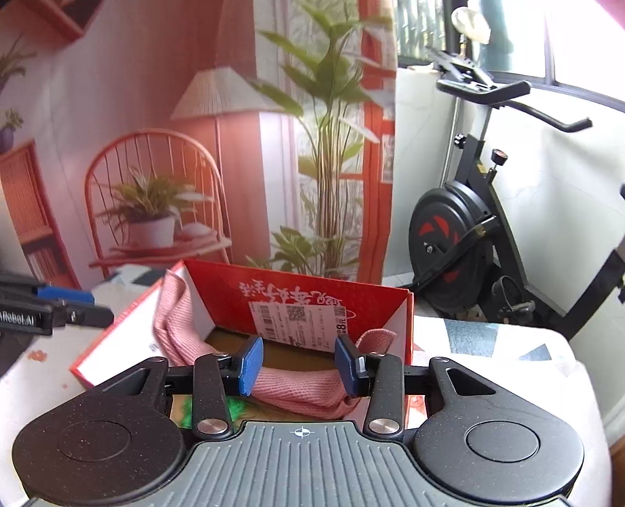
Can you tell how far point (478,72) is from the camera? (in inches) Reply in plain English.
Point (478,72) sits 26.2 in from the camera.
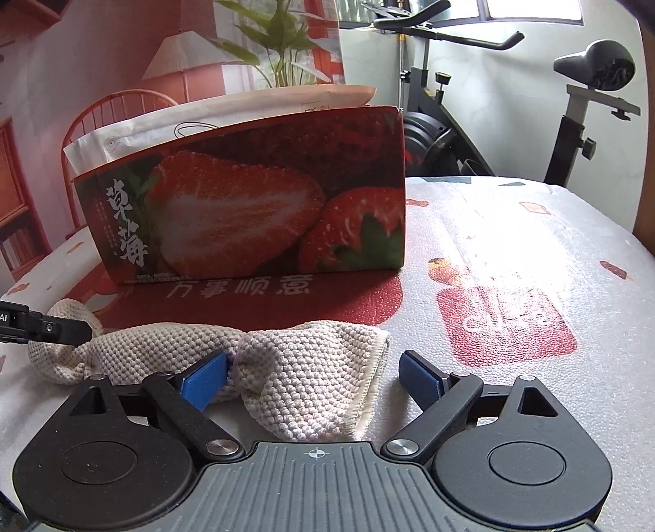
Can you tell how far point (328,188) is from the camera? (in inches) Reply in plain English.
Point (328,188) sits 8.4 in from the camera.
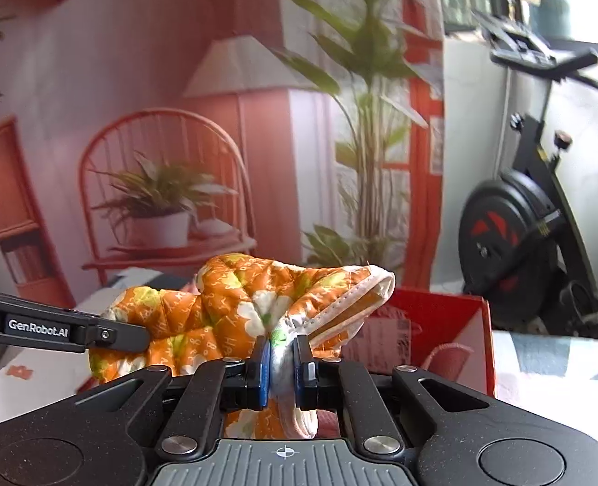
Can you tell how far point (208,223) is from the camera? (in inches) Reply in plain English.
Point (208,223) sits 31.6 in from the camera.
